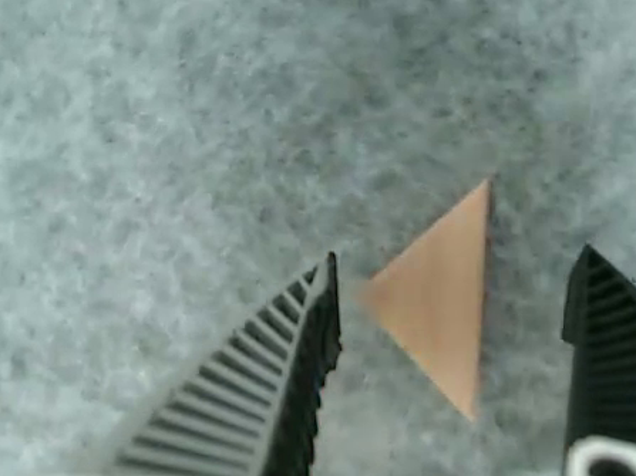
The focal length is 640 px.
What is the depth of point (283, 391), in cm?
9.0
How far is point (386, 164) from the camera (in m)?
0.134
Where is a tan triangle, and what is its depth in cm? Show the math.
Position in the image: (440, 293)
Endpoints: (359, 292), (483, 300)
Apparent size = sqrt((483 - 359)**2 + (300 - 292)**2) = 124 px
True size ~ 2.6 cm
Depth = focal length * true size / apparent size = 640 * 2.6 / 124 = 13.4 cm
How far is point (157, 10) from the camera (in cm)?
13.7
